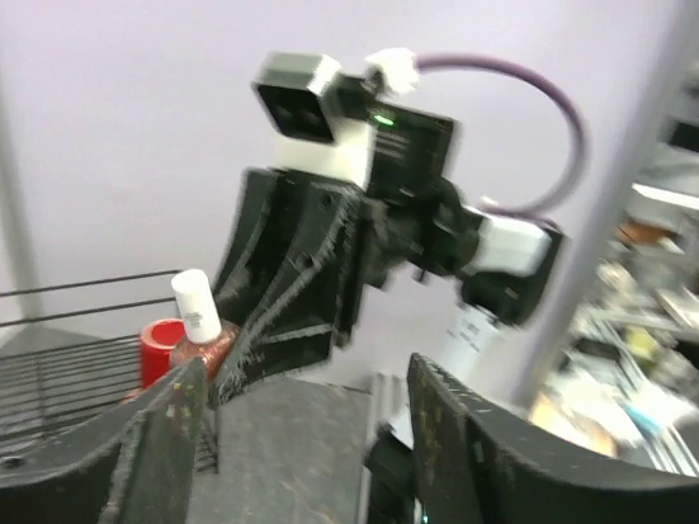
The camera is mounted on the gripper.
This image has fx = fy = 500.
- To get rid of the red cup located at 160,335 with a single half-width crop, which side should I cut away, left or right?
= left
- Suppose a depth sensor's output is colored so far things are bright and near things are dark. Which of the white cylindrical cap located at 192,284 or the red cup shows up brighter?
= the red cup
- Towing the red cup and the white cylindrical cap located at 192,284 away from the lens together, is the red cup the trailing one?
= no
